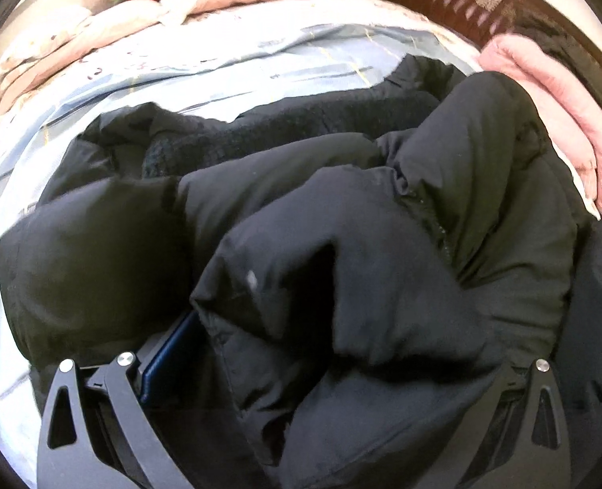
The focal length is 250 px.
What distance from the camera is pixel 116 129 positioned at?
12.1 centimetres

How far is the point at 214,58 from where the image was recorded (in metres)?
0.273

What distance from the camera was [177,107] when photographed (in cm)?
21.6

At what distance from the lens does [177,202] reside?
0.097 m

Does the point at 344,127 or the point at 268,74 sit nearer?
the point at 344,127

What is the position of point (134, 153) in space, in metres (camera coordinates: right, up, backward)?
(-0.120, 0.064, -0.138)

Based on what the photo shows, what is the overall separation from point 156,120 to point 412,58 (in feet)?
0.915

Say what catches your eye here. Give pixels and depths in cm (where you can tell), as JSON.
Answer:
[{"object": "black puffer jacket", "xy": [343, 230]}, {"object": "blue checked sheet", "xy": [230, 68], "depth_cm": 26.7}, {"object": "folded pink quilt", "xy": [549, 104]}]

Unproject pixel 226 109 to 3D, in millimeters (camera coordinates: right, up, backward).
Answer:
(-78, 140, -221)

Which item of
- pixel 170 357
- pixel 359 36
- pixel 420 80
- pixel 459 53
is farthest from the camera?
pixel 459 53

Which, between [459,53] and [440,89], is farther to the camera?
[459,53]

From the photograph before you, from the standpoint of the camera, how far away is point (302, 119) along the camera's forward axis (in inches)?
6.55

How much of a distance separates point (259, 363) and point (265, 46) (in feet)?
1.422

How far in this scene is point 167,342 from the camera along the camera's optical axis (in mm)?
75

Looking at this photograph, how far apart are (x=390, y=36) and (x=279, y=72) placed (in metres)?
0.358

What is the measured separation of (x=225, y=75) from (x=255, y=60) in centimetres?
6.6

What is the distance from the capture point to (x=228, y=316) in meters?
0.077

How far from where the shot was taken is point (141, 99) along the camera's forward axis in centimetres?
21.8
